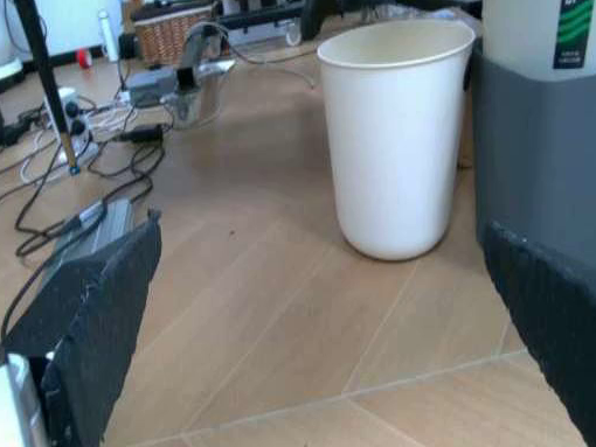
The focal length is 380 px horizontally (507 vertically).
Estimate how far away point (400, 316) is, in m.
0.535
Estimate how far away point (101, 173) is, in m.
1.070
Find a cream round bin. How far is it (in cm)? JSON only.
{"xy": [393, 76], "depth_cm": 47.9}
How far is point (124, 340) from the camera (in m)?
0.098
